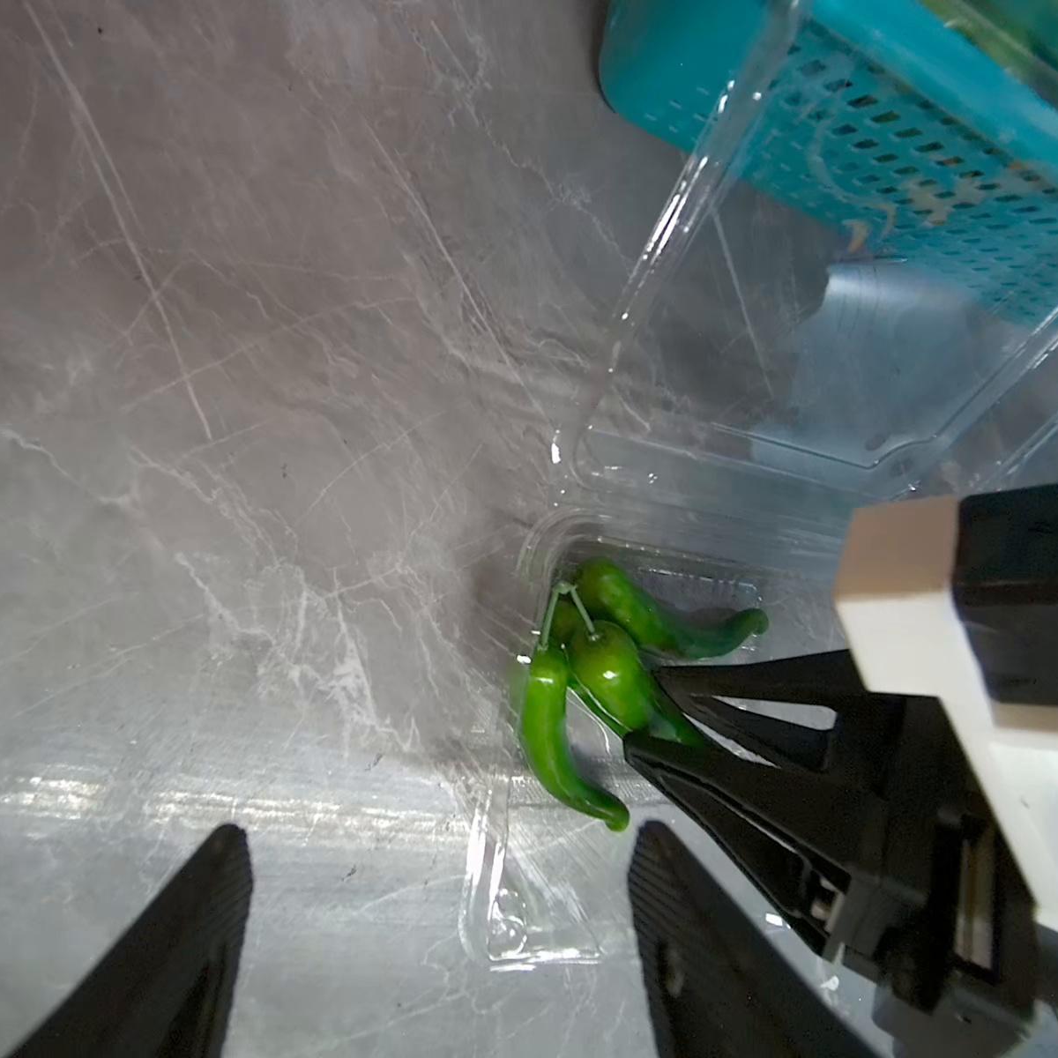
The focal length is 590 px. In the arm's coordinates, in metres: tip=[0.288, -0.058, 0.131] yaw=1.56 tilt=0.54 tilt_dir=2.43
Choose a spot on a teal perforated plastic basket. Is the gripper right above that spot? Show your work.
Teal perforated plastic basket: at (945, 155)
Going straight down, the gripper lands at: (324, 657)
Error right in the image ≈ 0.179 m
Error up in the image ≈ 0.150 m
Image right, in the arm's axes = (cos(yaw), sin(yaw)) = (cos(1.56), sin(1.56)) = (0.011, 1.000)
Image up, in the arm's axes = (-sin(yaw), cos(yaw)) = (-1.000, 0.011)
Move = error right * image right + error up * image up = 0.179 * (0.011, 1.000) + 0.150 * (-1.000, 0.011) = (-0.148, 0.181) m
New position = tip + move = (0.288, -0.058) + (-0.148, 0.181) = (0.140, 0.123) m
Length of the move = sqrt((-0.148)^2 + 0.181^2) = 0.234 m
Lined up (within 0.02 m)? 0.234 >= 0.02, so no
